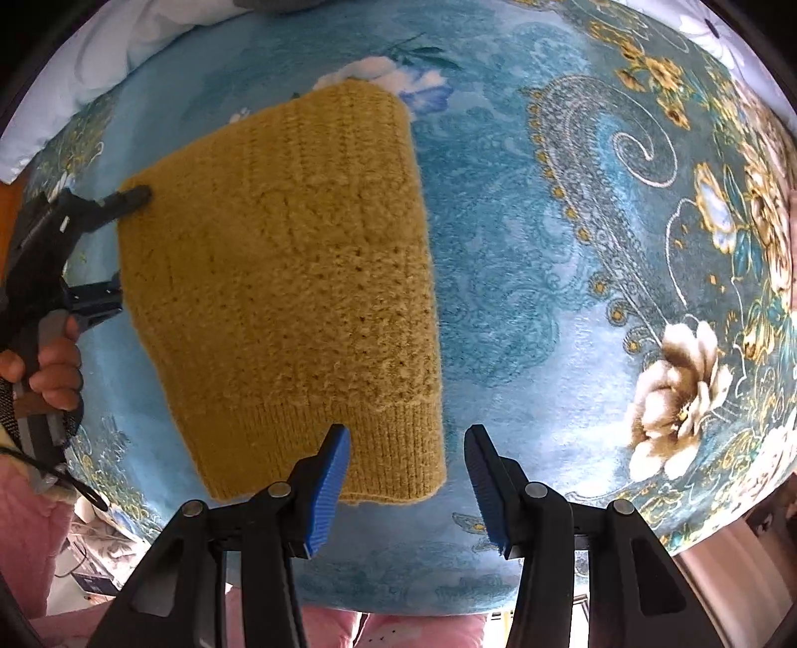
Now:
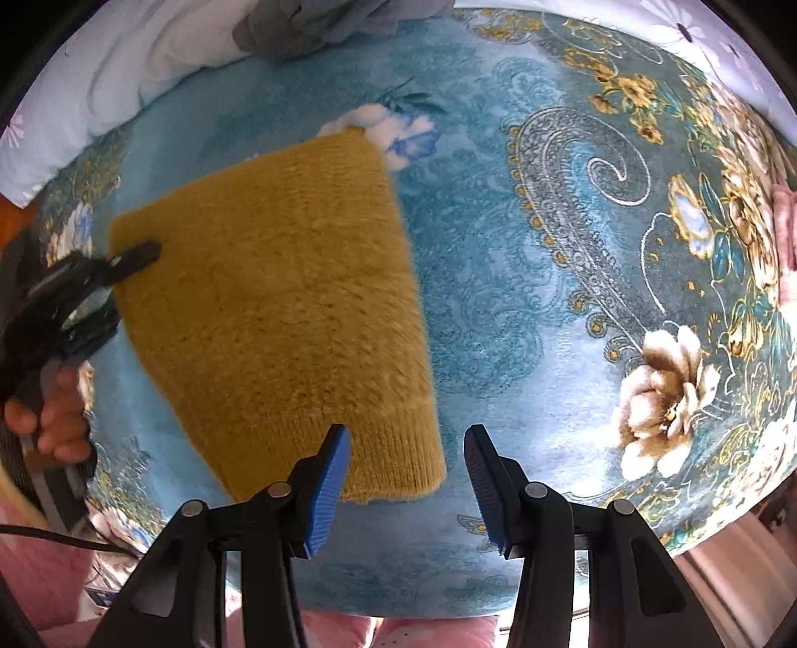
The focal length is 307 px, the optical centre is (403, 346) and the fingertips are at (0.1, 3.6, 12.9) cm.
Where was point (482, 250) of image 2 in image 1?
[497, 218]
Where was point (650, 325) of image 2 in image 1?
[671, 317]
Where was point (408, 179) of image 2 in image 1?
[414, 135]
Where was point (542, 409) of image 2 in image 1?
[554, 402]
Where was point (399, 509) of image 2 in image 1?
[391, 508]
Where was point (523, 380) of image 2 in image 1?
[535, 368]
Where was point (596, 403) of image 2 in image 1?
[611, 397]
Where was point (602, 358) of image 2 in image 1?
[621, 349]
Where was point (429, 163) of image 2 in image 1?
[439, 119]
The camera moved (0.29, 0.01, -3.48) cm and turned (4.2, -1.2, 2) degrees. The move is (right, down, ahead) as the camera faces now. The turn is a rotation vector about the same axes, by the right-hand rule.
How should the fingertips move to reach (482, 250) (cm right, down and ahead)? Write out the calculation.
Match in image 1: (497, 218)
Lens distortion: too large to triangulate
Depth by eye ≈ 23.6 cm
Right of the camera ≈ 6.5 cm
Down from the camera ≈ -7.8 cm
From the fingertips = (right, down, depth) - fingertips = (6.5, -7.8, 23.6) - (0.1, 3.6, 12.9) = (6.4, -11.4, 10.7) cm
Between the fingers? no
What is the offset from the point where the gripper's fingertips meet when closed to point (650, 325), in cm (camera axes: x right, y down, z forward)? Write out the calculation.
Match in image 1: (671, 317)
Lens distortion: too large to triangulate
Depth by eye ≈ 22.4 cm
Right of the camera ≈ 23.9 cm
Down from the camera ≈ -2.0 cm
From the fingertips = (right, down, depth) - fingertips = (23.9, -2.0, 22.4) - (0.1, 3.6, 12.9) = (23.8, -5.6, 9.5) cm
Between the fingers? no
